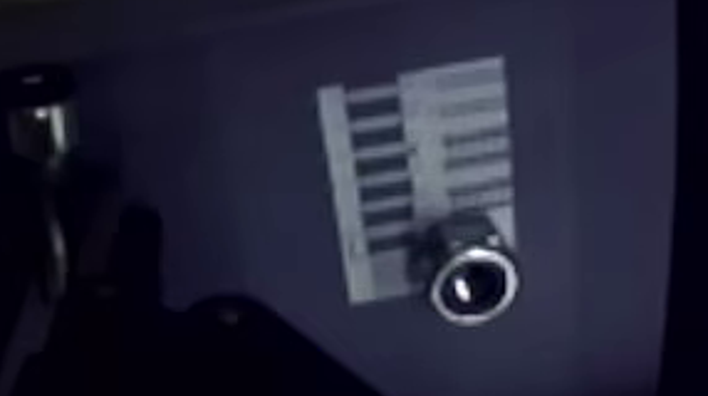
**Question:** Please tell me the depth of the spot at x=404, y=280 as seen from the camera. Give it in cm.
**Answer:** 19.9

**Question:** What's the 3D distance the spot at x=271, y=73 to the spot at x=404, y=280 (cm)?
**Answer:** 5.5

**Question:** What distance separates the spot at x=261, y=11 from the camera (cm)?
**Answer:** 14.1

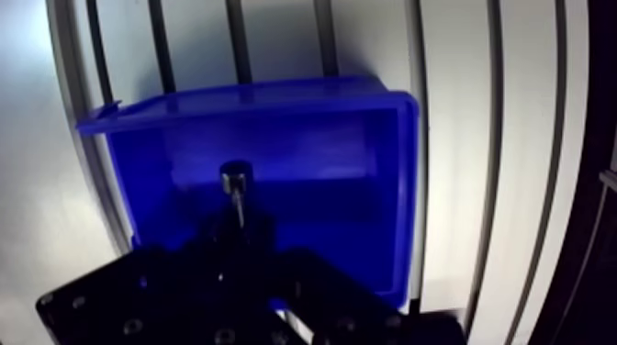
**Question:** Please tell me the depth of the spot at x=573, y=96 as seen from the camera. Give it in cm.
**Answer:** 17.6

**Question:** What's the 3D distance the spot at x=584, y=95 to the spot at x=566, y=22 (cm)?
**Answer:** 5.1

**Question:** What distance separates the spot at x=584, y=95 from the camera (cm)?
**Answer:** 17.5

